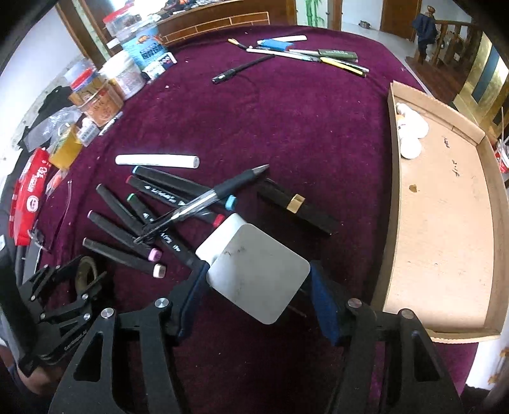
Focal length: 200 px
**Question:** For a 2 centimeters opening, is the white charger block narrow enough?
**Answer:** Nope.

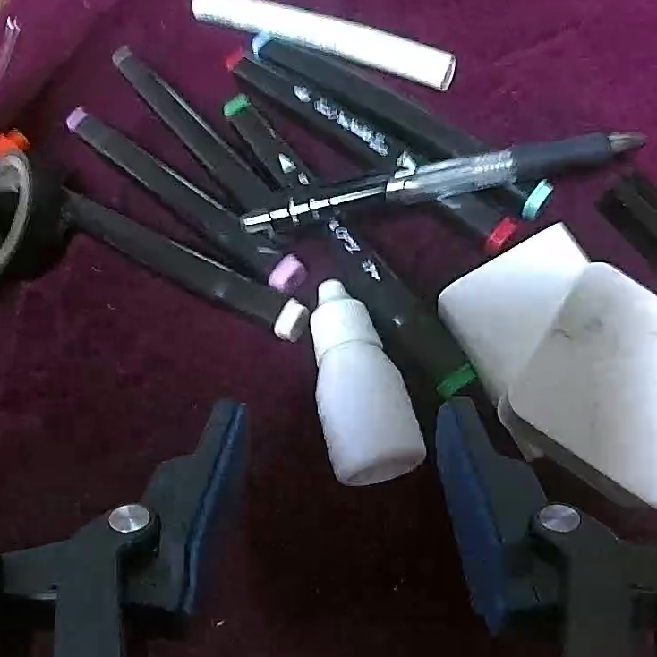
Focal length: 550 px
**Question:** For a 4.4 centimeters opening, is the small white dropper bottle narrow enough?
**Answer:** Yep.

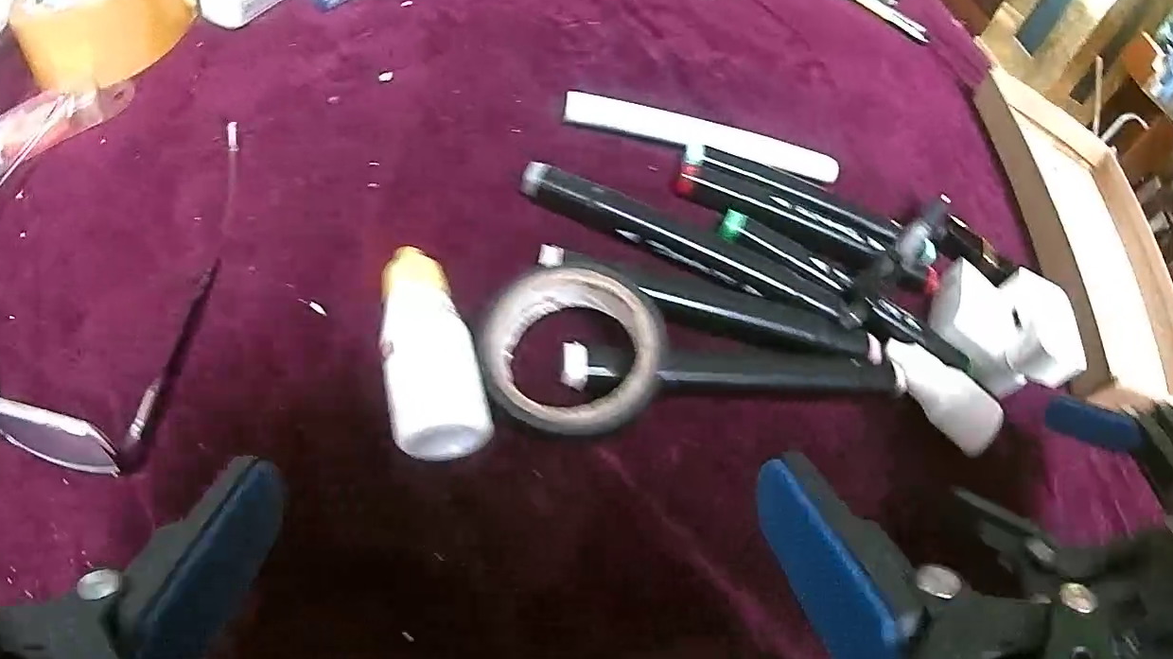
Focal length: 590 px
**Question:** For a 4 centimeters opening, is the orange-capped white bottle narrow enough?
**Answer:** Yep.

